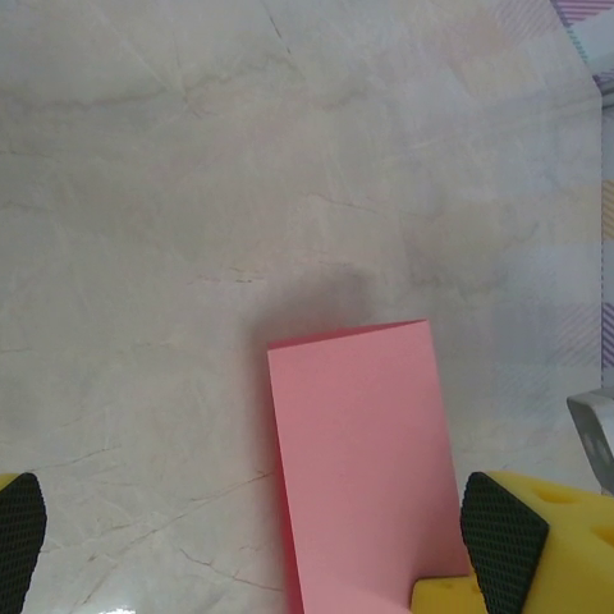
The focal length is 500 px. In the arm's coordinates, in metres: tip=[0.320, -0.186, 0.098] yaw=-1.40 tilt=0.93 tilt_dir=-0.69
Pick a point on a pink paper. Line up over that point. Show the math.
Pink paper: at (372, 498)
Going straight down, the gripper lands at: (59, 446)
Error right in the picture: about 0.117 m
Error up in the picture: about -0.032 m
Picture right, in the arm's axes = (cos(yaw), sin(yaw)) = (cos(-1.40), sin(-1.40)) = (0.170, -0.985)
Picture up, in the arm's axes = (-sin(yaw), cos(yaw)) = (0.985, 0.170)
Move = error right * picture right + error up * picture up = 0.117 * (0.170, -0.985) + (-0.032) * (0.985, 0.170) = (-0.012, -0.121) m
Goal = tip + move = (0.320, -0.186) + (-0.012, -0.121) = (0.308, -0.307) m
Length of the move = sqrt((-0.012)^2 + (-0.121)^2) = 0.122 m
Lined up to begin with (within 0.02 m)? 0.122 >= 0.02, so no
